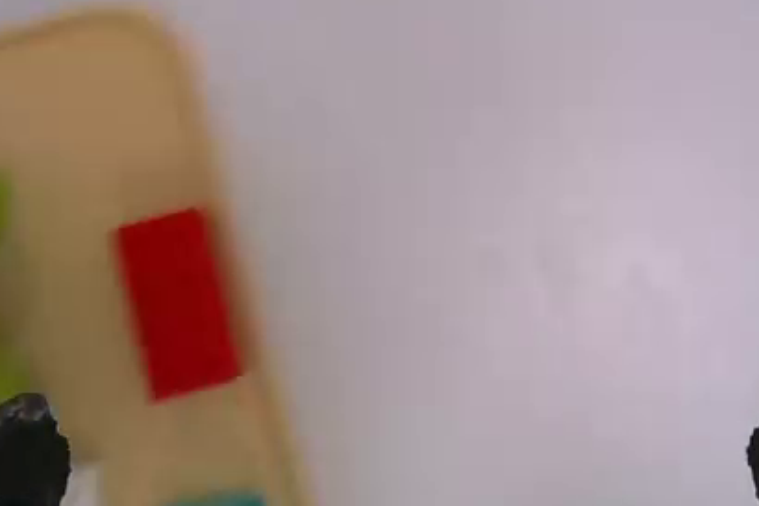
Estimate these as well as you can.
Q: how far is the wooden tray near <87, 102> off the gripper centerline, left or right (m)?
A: left 0.123 meters
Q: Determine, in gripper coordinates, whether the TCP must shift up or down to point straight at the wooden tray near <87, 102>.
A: down
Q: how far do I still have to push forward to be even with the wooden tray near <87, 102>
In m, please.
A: 0.196 meters
